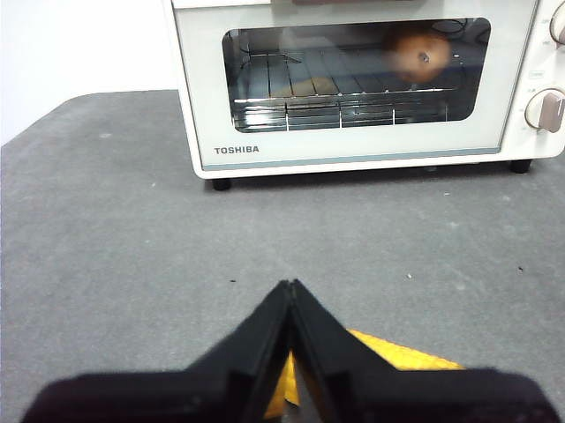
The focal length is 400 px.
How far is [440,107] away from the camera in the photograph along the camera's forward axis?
0.367m

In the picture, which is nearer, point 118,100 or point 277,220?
point 277,220

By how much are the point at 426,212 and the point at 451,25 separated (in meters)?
0.158

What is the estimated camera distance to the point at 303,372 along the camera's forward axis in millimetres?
98

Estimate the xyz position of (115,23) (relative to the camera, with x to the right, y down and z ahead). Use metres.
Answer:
(-0.292, -0.318, 0.677)

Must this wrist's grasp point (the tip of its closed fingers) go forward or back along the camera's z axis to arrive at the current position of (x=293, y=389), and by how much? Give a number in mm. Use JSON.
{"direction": "forward", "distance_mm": 87}

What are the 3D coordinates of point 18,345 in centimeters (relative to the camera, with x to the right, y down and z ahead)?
(-17.6, 8.7, 26.2)

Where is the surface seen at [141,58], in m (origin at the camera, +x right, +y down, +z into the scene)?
(-0.260, -0.272, 0.711)

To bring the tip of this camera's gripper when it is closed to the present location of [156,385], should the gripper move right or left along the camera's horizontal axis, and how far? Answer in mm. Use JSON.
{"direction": "left", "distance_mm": 19}

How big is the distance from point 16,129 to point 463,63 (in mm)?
792

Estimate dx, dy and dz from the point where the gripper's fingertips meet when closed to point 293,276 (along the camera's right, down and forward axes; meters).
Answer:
(0.002, 0.019, 0.182)

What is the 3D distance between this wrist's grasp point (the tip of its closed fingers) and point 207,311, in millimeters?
171

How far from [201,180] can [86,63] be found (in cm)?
44.0

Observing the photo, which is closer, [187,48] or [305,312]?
[305,312]

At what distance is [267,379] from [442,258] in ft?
0.855

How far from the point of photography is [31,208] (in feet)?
1.326

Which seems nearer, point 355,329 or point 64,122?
point 355,329

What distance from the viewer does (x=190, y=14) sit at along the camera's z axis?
0.312 m

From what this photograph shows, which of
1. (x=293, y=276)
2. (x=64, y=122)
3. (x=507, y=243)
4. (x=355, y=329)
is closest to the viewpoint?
(x=355, y=329)

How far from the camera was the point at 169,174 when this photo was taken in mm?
453

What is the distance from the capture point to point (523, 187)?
39.6 centimetres

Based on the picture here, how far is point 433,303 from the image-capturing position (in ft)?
0.904

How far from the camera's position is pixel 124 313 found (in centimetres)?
28.2

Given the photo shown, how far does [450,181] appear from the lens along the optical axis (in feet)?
1.353

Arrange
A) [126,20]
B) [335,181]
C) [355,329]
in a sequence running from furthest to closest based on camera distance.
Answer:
[126,20]
[335,181]
[355,329]

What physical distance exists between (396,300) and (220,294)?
0.126 meters

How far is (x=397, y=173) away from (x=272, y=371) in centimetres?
36.9
